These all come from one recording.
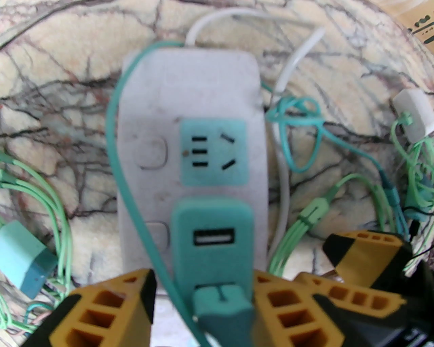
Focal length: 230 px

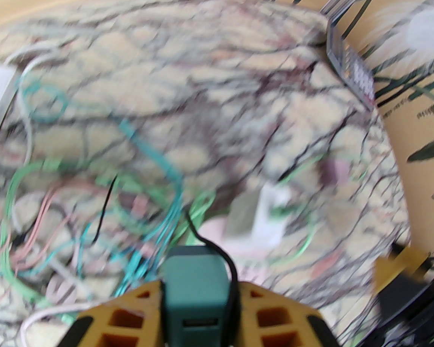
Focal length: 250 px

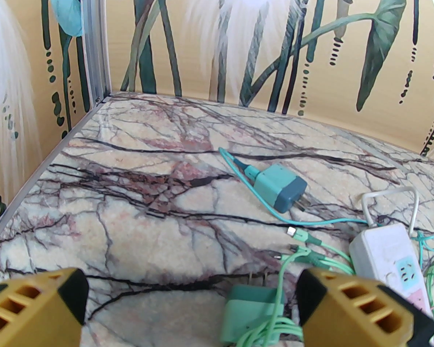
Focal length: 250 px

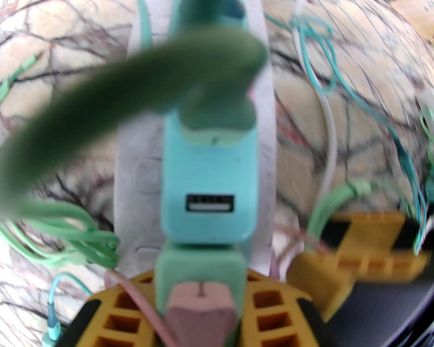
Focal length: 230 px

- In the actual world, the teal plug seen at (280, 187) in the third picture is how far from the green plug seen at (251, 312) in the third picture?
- ~125 mm.
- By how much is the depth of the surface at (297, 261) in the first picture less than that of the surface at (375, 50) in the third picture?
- 179 mm.
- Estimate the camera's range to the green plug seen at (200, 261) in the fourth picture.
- ~55 mm.
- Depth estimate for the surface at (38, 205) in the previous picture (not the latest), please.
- ~209 mm.
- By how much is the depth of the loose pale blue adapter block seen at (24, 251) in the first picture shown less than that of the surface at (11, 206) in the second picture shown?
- 107 mm.
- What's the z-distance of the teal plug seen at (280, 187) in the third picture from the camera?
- ~233 mm.
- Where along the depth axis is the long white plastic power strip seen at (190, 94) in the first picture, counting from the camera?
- ~112 mm.
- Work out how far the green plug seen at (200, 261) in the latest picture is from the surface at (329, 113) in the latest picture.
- ~144 mm.
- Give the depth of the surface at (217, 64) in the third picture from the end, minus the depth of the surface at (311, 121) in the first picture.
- 198 mm.
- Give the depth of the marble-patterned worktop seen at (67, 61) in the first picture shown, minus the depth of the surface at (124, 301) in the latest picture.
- 77 mm.
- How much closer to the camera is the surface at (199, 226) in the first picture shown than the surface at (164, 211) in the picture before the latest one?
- 169 mm.
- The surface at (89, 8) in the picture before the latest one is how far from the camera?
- ~310 mm.
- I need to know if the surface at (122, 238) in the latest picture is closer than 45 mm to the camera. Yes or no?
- No.
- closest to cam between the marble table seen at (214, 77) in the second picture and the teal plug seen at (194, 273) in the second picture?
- The teal plug.
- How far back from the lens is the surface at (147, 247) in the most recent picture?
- ~99 mm.
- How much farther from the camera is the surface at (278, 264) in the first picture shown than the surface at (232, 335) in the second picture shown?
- 58 mm.
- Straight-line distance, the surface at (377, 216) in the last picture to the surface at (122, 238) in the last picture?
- ~146 mm.
